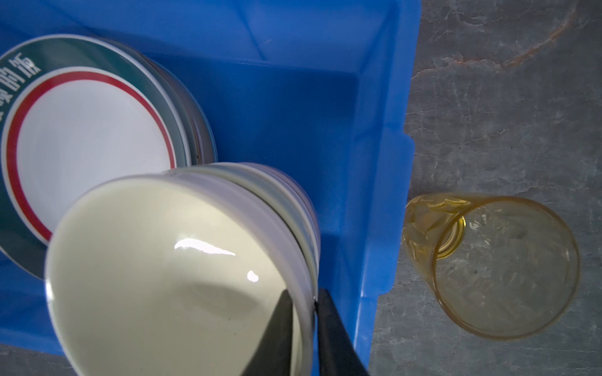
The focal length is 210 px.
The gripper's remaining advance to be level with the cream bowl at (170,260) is 2.7 centimeters.
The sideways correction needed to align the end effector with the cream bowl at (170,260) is 7.4 centimeters left.
